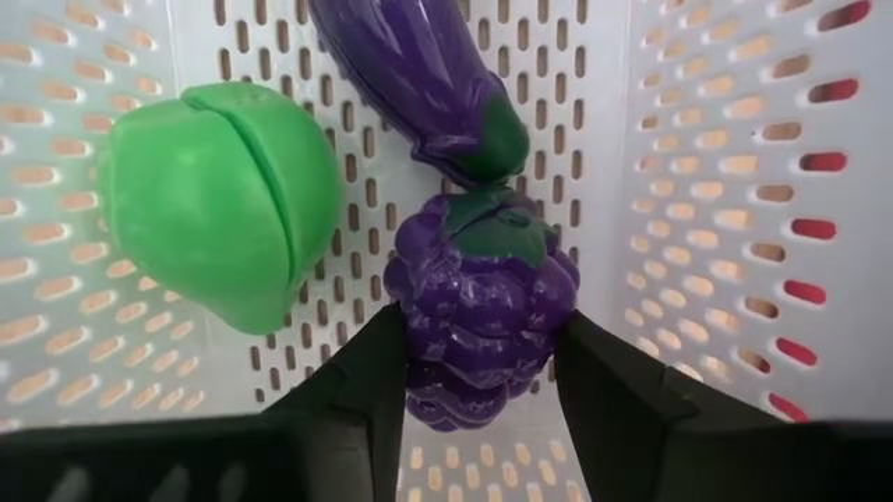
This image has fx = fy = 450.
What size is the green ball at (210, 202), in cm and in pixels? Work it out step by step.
Actual size ~ 4.4 cm
Opposite edges: (163, 286), (274, 91)
Size in pixels = sqrt((274 - 163)**2 + (286 - 91)**2) = 224 px
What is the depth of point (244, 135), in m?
0.082
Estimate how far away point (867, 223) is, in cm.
6.7
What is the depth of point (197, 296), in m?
0.086
